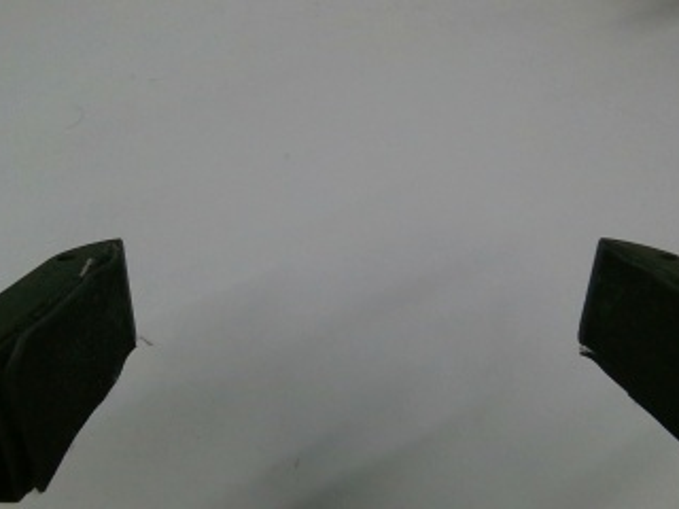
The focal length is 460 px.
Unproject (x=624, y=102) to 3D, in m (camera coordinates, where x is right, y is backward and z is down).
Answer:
(0.143, -0.234, -0.076)

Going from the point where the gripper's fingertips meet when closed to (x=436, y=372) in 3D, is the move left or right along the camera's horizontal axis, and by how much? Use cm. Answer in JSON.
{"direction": "right", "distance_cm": 2.5}

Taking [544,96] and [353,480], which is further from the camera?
[544,96]

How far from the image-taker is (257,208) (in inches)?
7.36

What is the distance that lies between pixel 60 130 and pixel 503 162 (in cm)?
20.5

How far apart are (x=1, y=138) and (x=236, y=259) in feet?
0.445

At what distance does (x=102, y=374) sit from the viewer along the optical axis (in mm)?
78

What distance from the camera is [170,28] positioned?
0.875 feet

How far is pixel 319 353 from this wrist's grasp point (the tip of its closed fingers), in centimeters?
5.2

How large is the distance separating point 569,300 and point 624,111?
12.2cm

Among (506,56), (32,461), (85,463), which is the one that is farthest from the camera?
(506,56)

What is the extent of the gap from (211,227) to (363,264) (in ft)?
0.203

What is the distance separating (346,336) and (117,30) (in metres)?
0.234

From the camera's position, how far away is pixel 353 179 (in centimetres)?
19.8

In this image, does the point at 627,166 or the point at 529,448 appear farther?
the point at 627,166

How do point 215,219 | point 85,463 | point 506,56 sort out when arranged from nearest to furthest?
point 85,463 < point 215,219 < point 506,56

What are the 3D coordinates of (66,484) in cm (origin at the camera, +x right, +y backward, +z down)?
(-7.6, -12.6, 6.5)

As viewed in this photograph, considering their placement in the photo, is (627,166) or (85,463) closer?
(85,463)

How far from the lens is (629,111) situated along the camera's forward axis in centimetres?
22.9

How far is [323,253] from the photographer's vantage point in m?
0.175

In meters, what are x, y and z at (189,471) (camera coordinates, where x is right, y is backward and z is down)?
(-0.042, -0.129, 0.062)

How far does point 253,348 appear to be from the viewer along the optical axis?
0.151m

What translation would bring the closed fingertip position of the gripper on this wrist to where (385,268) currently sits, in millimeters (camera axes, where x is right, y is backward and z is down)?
(11, -60, 3)

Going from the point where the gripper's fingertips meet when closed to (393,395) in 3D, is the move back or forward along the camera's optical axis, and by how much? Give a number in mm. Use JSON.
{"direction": "forward", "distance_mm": 32}

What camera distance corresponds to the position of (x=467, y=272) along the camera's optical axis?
172 millimetres

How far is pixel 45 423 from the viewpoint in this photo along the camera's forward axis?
64 mm

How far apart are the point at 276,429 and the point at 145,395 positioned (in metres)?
0.043
